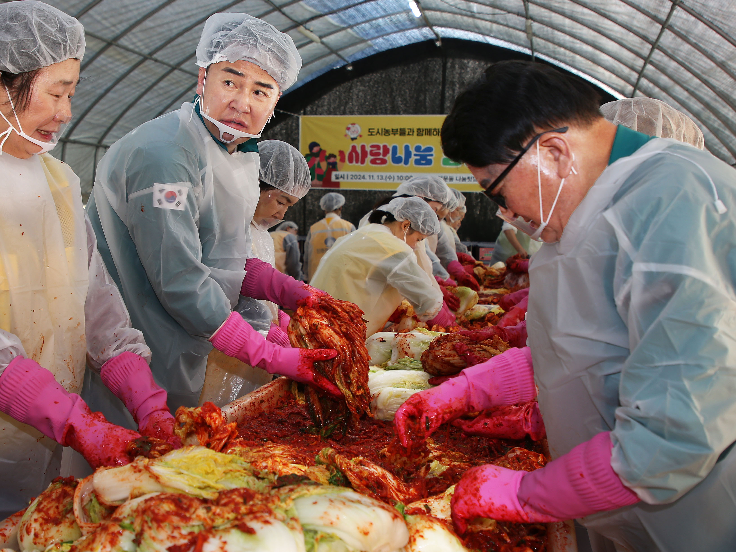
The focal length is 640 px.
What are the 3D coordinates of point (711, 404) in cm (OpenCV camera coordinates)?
(80, 30, 157)

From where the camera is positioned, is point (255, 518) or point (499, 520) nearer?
point (255, 518)

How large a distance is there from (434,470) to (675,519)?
0.82 metres

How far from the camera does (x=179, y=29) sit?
535 inches

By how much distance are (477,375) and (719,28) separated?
31.2 feet

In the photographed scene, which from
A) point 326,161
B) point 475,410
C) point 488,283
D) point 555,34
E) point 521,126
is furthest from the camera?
point 326,161

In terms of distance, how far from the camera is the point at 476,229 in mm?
18366

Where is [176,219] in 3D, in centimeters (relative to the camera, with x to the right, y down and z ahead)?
(-92, -27, 302)

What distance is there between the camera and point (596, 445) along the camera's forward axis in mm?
1702

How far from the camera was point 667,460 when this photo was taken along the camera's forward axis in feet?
5.17

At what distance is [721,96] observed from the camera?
39.9 feet

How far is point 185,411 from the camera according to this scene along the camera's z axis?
83.1 inches

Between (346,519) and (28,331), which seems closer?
(346,519)

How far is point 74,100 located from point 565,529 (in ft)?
47.3

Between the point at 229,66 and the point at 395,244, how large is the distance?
108 inches

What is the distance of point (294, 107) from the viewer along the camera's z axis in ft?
62.3

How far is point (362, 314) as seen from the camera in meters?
3.47

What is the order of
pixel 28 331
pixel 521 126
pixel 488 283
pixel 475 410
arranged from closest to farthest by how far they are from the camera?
pixel 521 126
pixel 28 331
pixel 475 410
pixel 488 283

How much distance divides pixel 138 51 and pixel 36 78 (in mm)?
12466

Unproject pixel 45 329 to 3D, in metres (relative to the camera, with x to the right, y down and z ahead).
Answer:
(-1.24, 0.21, 2.40)

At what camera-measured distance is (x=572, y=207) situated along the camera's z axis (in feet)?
6.42

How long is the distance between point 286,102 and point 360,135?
2768 mm

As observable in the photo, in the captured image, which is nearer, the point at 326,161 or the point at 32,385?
the point at 32,385
